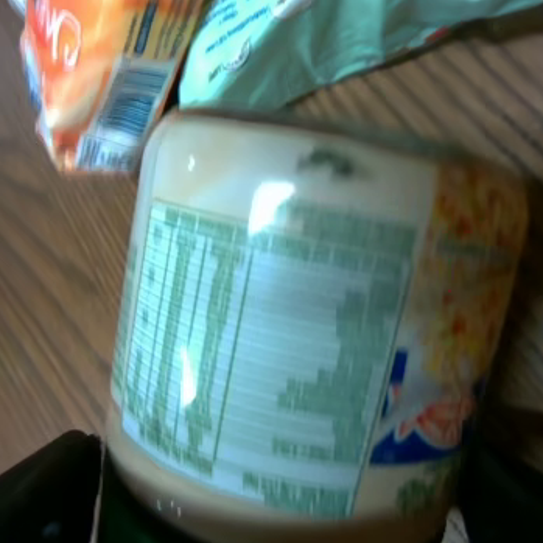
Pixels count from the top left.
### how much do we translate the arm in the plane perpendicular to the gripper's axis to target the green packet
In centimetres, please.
left 0.1 cm; up 7.1 cm

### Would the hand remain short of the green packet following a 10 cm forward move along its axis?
no

